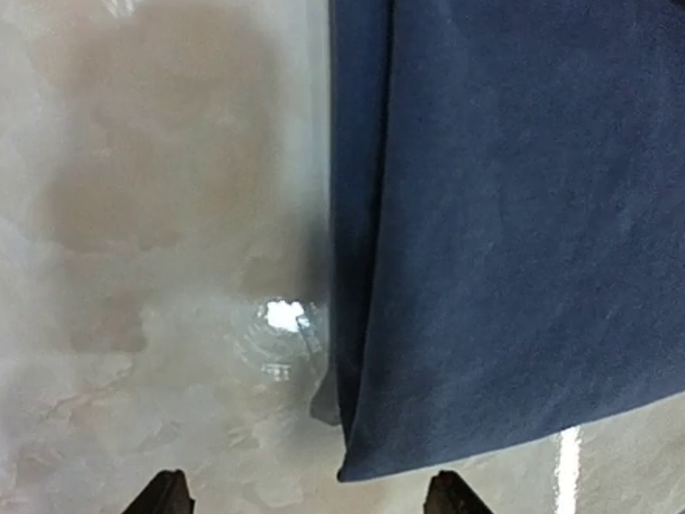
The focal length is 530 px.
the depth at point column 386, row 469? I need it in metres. 0.138 m
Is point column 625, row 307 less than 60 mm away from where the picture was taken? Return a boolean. False
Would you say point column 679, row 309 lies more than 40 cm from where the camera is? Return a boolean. False
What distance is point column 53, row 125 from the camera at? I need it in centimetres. 9.2 cm
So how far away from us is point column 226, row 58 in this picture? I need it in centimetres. 9.8 cm
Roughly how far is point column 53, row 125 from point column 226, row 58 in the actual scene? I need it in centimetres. 3.8 cm
